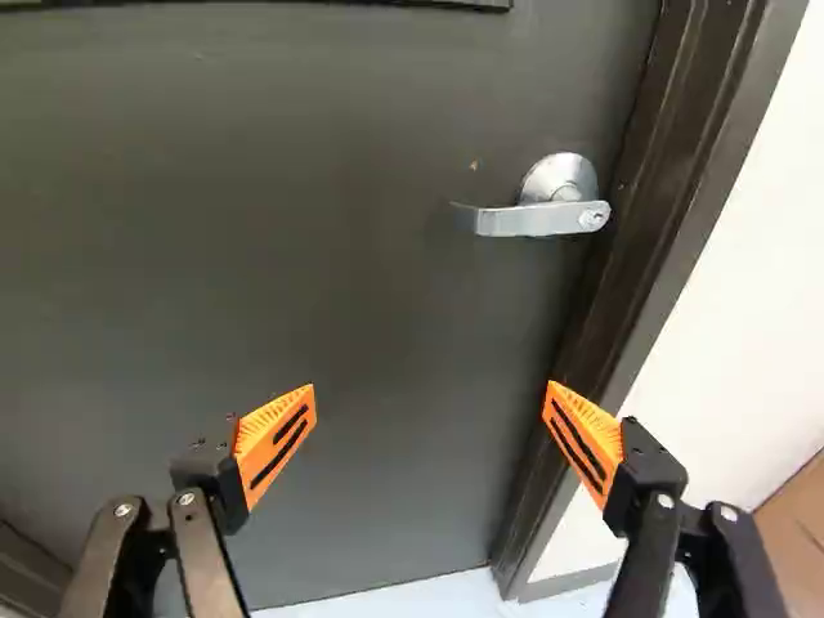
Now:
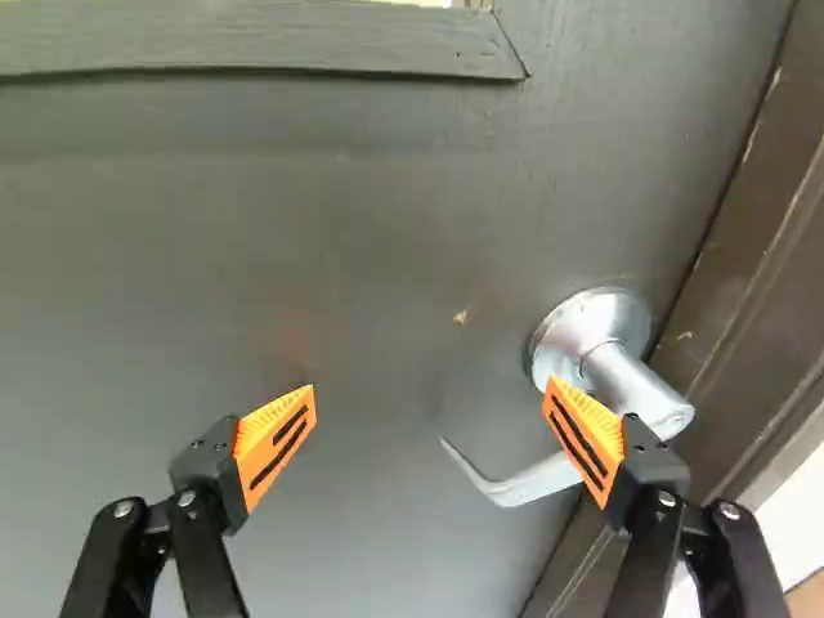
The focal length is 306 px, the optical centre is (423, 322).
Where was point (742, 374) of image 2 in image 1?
[649, 202]
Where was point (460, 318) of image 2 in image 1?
[473, 166]
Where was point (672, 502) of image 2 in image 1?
on the gripper
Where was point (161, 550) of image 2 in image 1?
on the gripper
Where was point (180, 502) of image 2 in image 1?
on the gripper
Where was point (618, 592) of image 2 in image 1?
on the gripper
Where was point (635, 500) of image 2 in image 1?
on the gripper
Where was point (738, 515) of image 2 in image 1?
on the gripper
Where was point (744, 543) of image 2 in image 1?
on the gripper
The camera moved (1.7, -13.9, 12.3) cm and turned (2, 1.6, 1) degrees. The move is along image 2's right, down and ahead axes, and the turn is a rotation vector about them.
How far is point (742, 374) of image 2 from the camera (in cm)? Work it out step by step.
In image 1: (649, 202)
Lens distortion: small
Without the rotation = (649, 202) rotated by (-2, -1.6, -1) degrees = (631, 213)
Disparity in y = 213 - 374 = -161 px
Pixels from centre = 213 - 322 = -109 px
Depth = (focal length * move down - pixels from centre * move ahead) / disparity = (306 * (-13.9) - (-109) * 12.3) / (-161) = (-4253.4 - (-1340.7)) / (-161) = -2912.7 / (-161) = 18.1 cm
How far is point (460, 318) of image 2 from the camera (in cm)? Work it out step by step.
In image 1: (473, 166)
Lens distortion: small
Without the rotation = (473, 166) rotated by (-2, -1.6, -1) degrees = (461, 179)
Disparity in y = 179 - 318 = -139 px
Pixels from centre = 179 - 322 = -143 px
Depth = (focal length * move down - pixels from centre * move ahead) / disparity = (306 * (-13.9) - (-143) * 12.3) / (-139) = (-4253.4 - (-1758.9)) / (-139) = -2494.5 / (-139) = 17.9 cm
